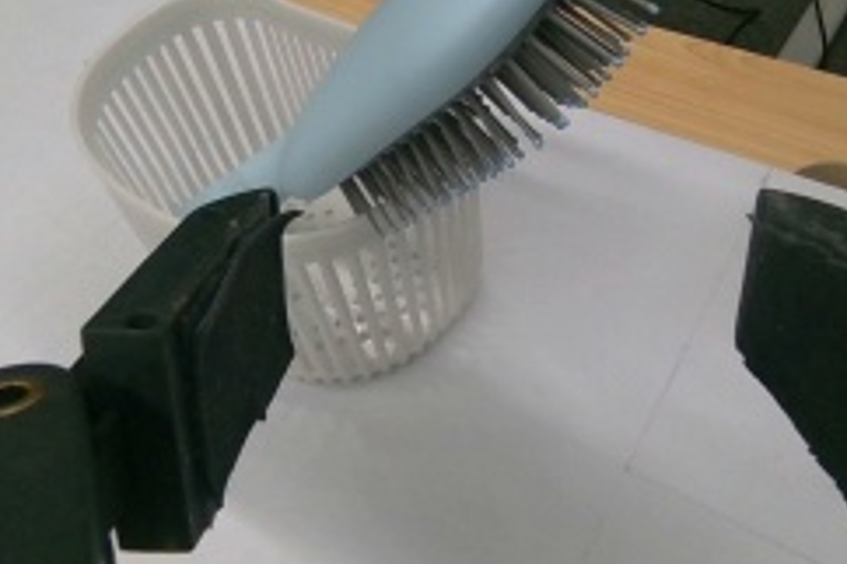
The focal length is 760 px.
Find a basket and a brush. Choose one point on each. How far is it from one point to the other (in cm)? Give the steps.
Basket: pixel (201, 82), depth ≈ 29.5 cm
Brush: pixel (488, 50), depth ≈ 14.1 cm
Gap in the image plane ≈ 10.7 cm
Depth gap = 29.5 - 14.1 = 15.4 cm
Total distance = √(gap in the image plane² + depth gap²) = √(10.7² + 15.4²) = 18.8 cm
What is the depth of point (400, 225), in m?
0.202
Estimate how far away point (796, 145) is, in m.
0.355
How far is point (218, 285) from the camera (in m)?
0.079
